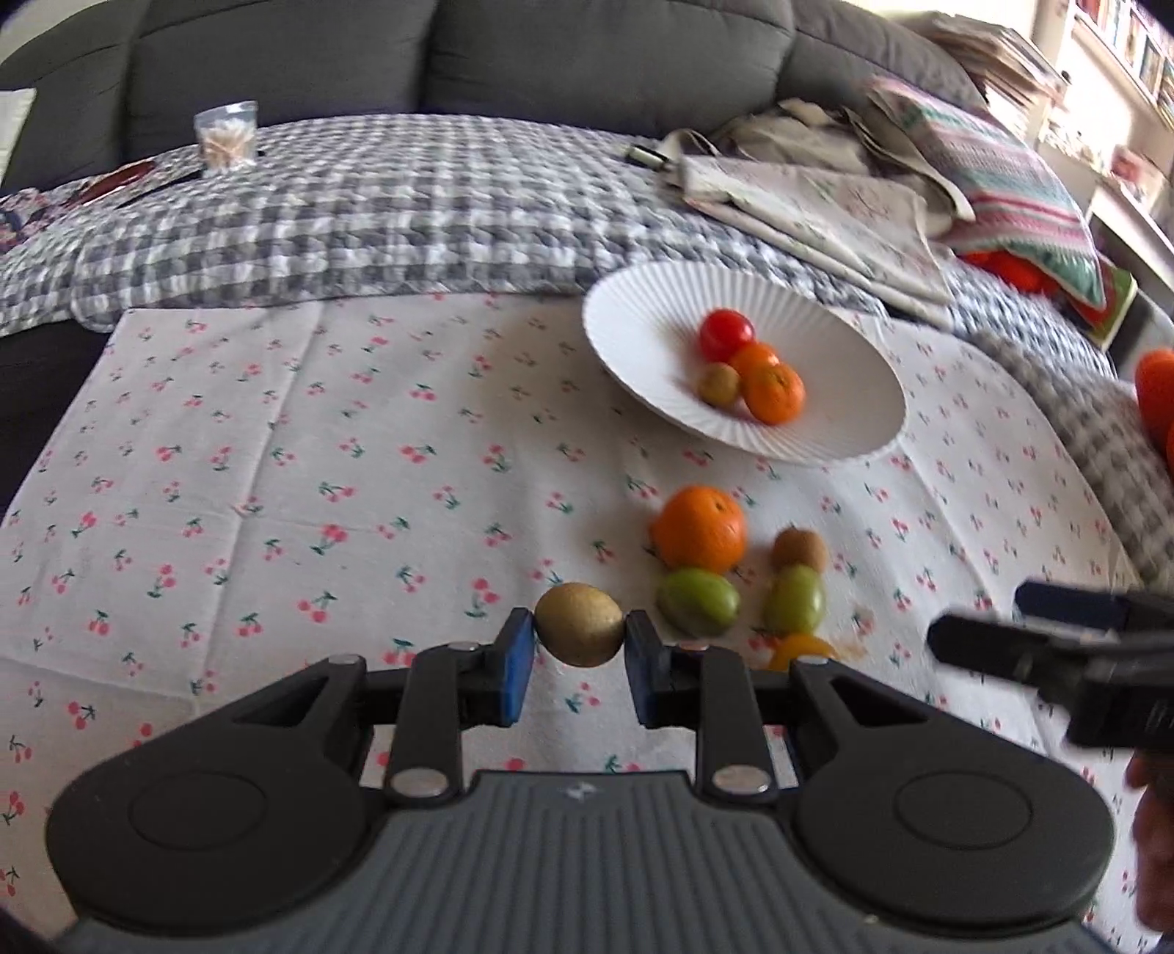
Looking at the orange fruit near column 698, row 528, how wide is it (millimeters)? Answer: around 43 millimeters
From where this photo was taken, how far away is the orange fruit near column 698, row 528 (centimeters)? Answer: around 23.1 centimeters
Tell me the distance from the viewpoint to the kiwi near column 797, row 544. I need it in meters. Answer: around 0.248 meters
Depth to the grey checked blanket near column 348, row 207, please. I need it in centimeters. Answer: around 36.5 centimeters
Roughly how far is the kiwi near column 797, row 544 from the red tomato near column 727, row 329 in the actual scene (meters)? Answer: around 0.167 meters
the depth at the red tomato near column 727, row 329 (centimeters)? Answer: around 34.6 centimeters
